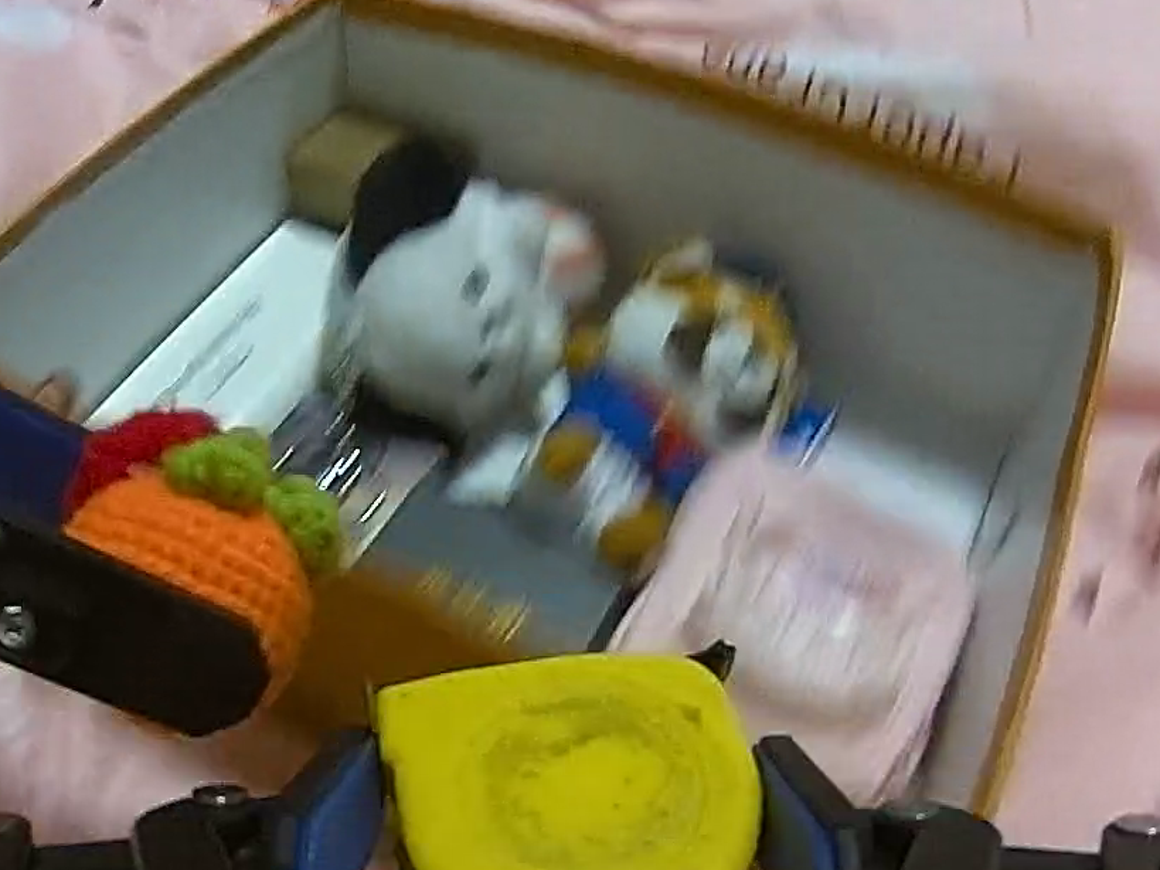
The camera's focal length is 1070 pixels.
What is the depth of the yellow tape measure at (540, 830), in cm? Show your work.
Actual size ≈ 4.4 cm
Opposite edges: (396, 855), (762, 794)
Size in pixels = √((762 - 396)² + (855 - 794)²) = 371 px
Depth = focal length × actual size / size in pixels = 1070 × 4.4 / 371 = 12.7 cm
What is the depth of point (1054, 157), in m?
0.45
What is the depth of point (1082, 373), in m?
0.28
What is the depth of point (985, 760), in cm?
20.7
